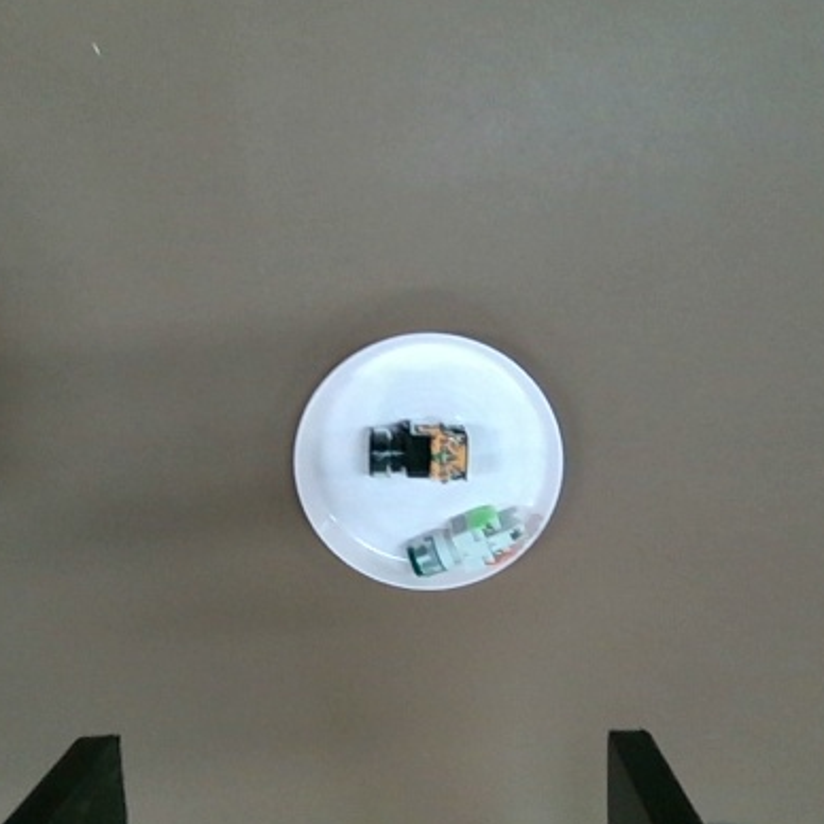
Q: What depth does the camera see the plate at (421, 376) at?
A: The depth is 0.56 meters.
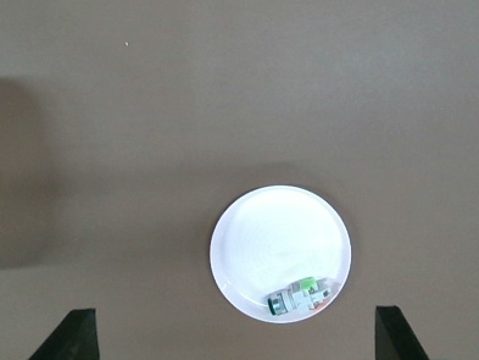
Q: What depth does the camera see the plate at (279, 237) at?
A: The depth is 0.62 meters.
